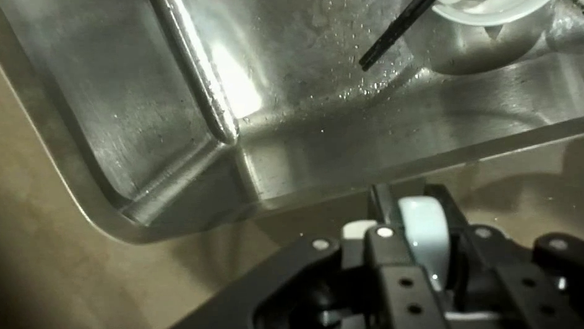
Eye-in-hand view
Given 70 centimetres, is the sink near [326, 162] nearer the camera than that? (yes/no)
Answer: Yes
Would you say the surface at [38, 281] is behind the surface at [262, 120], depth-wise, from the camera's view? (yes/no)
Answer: No
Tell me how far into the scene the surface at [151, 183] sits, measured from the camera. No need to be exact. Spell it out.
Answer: Thirty-three centimetres
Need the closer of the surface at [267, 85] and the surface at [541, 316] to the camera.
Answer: The surface at [541, 316]
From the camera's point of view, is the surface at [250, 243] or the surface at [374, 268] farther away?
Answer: The surface at [250, 243]
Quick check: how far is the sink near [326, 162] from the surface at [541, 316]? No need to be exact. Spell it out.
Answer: Thirty centimetres
